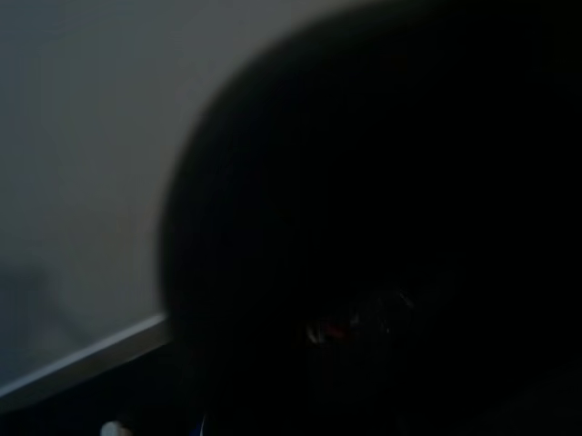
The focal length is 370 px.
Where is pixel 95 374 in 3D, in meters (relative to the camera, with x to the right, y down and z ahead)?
(-0.393, 0.326, 0.747)

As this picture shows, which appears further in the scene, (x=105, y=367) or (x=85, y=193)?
(x=105, y=367)

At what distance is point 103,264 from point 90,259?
2.3 cm

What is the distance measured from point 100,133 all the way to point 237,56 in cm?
17.7

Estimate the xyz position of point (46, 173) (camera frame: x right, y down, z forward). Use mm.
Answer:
(-281, -48, 426)

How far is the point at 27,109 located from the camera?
14.59 inches

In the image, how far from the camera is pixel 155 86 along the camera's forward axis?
39.7cm

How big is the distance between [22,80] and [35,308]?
1.279 feet

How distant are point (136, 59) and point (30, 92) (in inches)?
4.19

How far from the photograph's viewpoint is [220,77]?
16.29 inches

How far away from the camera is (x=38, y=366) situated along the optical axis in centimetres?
69.7

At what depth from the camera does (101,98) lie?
1.268 feet

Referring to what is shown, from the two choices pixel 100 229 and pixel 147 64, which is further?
pixel 100 229

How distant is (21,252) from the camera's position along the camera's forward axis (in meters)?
0.495

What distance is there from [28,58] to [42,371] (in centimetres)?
61.8

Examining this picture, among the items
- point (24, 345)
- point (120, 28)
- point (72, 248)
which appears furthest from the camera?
point (24, 345)

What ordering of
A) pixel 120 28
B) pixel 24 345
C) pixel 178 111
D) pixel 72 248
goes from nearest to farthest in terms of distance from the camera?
pixel 120 28
pixel 178 111
pixel 72 248
pixel 24 345

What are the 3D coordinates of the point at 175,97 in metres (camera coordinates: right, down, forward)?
(-0.129, -0.132, 0.414)

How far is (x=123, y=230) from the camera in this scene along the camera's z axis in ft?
1.726

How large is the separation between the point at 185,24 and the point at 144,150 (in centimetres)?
15.8

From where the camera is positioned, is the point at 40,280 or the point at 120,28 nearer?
the point at 120,28

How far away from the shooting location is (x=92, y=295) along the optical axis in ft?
1.989

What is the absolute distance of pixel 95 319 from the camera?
0.654 metres
